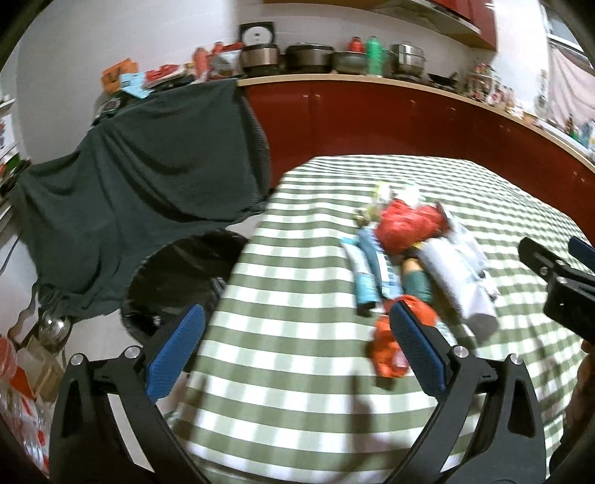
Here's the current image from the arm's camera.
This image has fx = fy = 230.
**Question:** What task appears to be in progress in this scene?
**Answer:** The task appears to be clearing assorted items from the table.

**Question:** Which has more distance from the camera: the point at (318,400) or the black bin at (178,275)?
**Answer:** black bin at (178,275)

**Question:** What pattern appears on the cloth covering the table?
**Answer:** Green and white checks

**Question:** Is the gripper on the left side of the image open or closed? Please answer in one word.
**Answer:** Open

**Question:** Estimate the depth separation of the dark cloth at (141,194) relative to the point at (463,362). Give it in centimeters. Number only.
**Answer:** 108.9

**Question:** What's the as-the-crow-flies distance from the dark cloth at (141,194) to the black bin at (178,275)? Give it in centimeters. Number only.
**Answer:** 113.2

